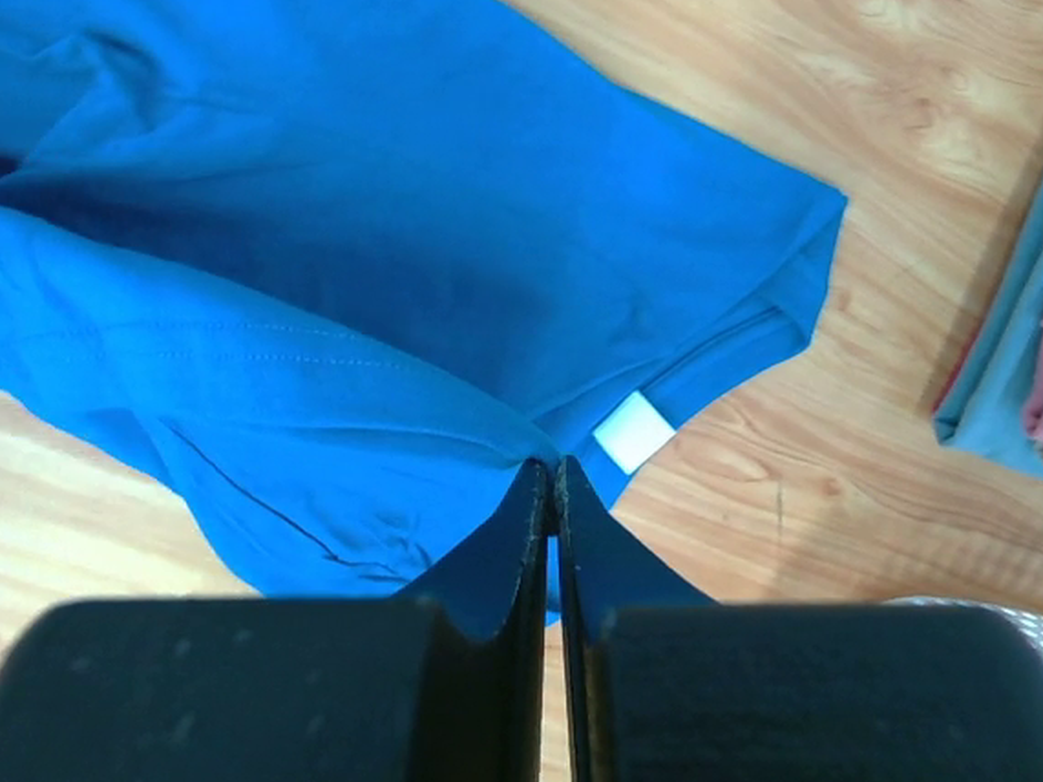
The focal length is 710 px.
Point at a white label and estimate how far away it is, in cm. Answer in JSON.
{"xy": [632, 432], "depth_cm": 28.4}
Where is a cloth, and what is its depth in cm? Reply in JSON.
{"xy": [337, 249], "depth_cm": 25.6}
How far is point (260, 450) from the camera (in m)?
0.25
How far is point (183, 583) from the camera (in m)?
0.29
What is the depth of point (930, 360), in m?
0.30
